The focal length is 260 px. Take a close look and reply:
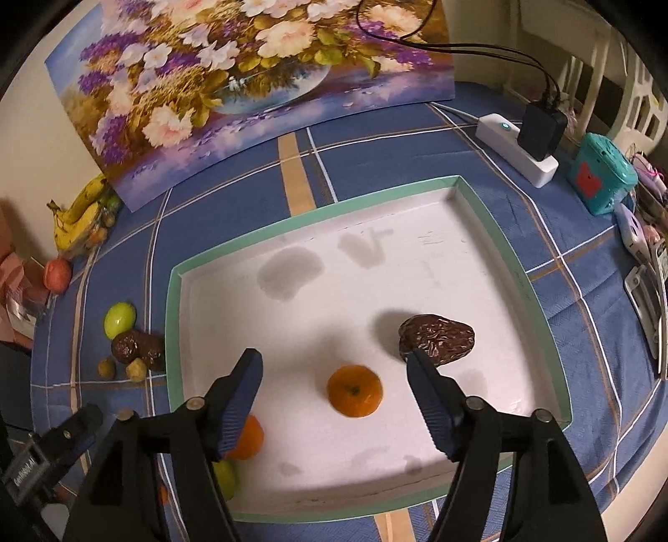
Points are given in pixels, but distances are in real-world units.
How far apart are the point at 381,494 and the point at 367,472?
22 mm

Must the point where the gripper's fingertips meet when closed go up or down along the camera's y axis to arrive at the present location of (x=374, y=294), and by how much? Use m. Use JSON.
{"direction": "up", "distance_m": 0.030}

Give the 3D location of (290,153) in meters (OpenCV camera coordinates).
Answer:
(-0.054, -0.170, 0.294)

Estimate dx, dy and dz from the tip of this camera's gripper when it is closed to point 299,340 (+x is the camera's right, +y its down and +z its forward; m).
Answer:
(-0.028, 0.005, 0.066)

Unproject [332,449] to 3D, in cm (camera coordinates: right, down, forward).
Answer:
(0.0, 11.7, 15.7)

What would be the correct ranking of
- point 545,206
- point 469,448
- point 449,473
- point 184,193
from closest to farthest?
point 469,448
point 449,473
point 545,206
point 184,193

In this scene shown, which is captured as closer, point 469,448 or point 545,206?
point 469,448

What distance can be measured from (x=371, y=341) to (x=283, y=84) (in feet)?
1.099

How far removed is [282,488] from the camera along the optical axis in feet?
0.488

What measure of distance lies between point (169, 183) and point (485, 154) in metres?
0.460

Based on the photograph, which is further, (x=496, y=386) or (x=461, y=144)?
(x=461, y=144)

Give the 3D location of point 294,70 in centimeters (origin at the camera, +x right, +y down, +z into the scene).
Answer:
(-5.1, -28.6, 24.7)

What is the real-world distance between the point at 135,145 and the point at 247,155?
192mm

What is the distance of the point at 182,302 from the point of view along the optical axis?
0.220 metres

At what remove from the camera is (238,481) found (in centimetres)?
15.4

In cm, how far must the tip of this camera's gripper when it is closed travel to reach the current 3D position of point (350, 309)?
7.2

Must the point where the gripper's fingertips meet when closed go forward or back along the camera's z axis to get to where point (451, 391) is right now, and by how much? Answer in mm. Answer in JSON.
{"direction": "back", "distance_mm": 53}

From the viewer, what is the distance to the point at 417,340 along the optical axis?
14.8 centimetres

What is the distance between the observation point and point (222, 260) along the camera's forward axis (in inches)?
8.98

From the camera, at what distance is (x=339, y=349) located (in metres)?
0.187

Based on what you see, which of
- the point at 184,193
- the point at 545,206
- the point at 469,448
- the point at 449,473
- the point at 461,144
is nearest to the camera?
the point at 469,448

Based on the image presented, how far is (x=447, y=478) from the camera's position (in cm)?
12.7

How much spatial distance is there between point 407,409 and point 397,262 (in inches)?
4.57

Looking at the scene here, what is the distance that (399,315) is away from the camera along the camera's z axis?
18.9 centimetres

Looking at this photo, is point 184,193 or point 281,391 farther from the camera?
point 184,193

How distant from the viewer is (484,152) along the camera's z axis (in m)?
0.247

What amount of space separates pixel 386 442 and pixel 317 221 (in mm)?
185
